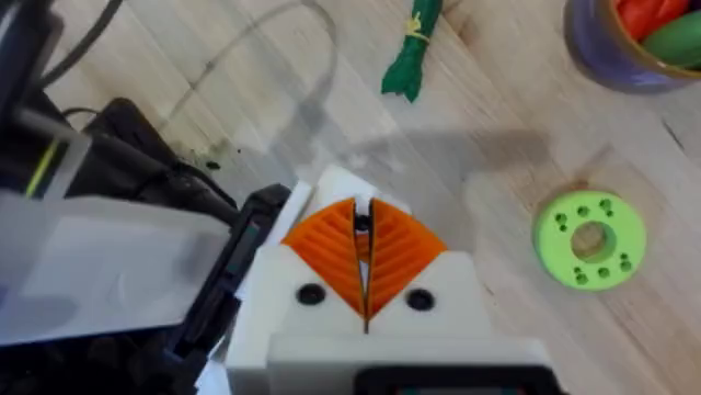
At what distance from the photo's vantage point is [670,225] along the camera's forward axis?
360 millimetres

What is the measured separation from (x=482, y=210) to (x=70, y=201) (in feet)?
1.06

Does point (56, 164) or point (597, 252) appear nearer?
point (56, 164)

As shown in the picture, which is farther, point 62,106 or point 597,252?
point 62,106

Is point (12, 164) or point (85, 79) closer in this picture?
point (12, 164)

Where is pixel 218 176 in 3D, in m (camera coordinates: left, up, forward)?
(0.139, 0.016, 0.406)

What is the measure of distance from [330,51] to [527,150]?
0.673ft

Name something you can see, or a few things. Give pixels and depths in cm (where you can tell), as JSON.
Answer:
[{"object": "small black screw", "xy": [362, 224]}, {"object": "dark-green vegetable", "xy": [414, 49], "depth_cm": 35.0}, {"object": "bucket", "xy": [597, 60], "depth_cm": 31.5}, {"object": "bright green disc", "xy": [588, 238], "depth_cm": 36.8}]

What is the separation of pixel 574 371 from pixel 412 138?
0.895ft

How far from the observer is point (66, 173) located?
133 mm

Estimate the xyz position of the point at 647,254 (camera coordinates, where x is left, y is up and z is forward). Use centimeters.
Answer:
(-26.7, -5.7, 36.5)

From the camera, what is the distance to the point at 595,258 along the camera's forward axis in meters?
0.36

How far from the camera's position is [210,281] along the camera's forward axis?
0.21 meters

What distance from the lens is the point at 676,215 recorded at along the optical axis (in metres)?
0.36

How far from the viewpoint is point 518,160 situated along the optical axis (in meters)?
0.37

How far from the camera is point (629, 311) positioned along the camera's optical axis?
14.67 inches

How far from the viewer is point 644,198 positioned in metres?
0.36

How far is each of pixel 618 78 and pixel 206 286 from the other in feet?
1.11
